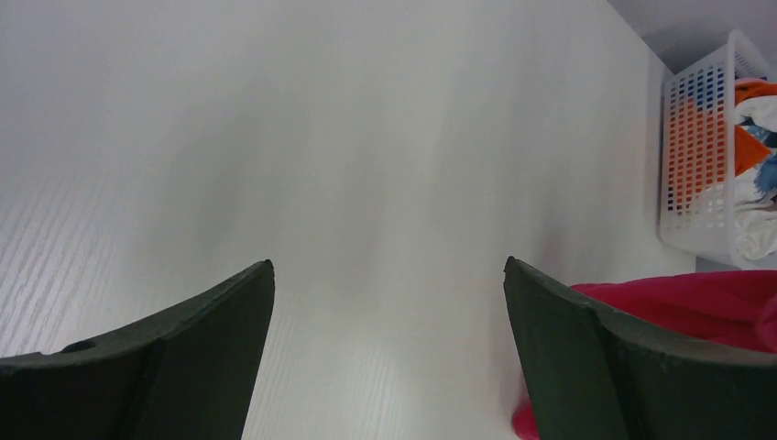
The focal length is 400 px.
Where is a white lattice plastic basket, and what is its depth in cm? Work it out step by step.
Location: (697, 158)
Edge pixels: (709, 54), (718, 260)
Apparent span = √((718 − 709)² + (260 − 54)²) = 206 px
Real span ≈ 30.9 cm
Distance from the camera = focal length × real span / apparent span = 400 × 30.9 / 206 = 60.0 cm
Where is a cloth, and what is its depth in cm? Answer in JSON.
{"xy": [716, 306], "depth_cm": 28.8}
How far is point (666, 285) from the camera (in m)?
0.325
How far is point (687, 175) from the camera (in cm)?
58.8
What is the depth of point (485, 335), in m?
0.402
